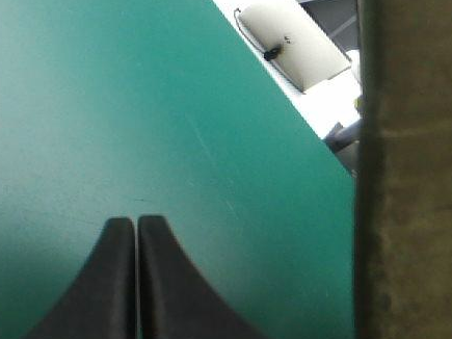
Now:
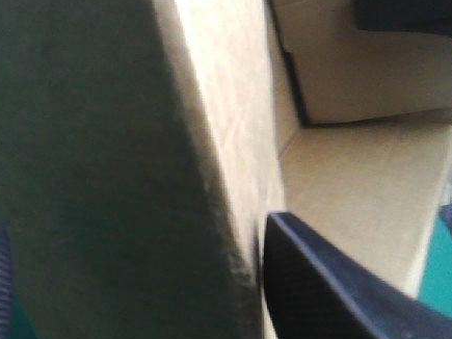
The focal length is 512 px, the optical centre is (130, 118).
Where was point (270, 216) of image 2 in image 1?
on the gripper
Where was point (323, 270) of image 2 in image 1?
on the gripper
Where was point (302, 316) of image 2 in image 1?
on the gripper
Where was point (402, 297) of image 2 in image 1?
on the gripper
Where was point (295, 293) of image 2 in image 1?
on the gripper
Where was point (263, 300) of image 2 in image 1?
on the gripper
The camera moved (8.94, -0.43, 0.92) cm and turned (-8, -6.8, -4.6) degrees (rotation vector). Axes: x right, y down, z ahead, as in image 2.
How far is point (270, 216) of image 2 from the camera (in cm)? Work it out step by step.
Same point in image 1: it moves with the camera, so can't triangulate
Depth by eye ≈ 11.3 cm
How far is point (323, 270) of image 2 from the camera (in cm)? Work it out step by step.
Same point in image 1: it moves with the camera, so can't triangulate
Depth by eye ≈ 8.8 cm
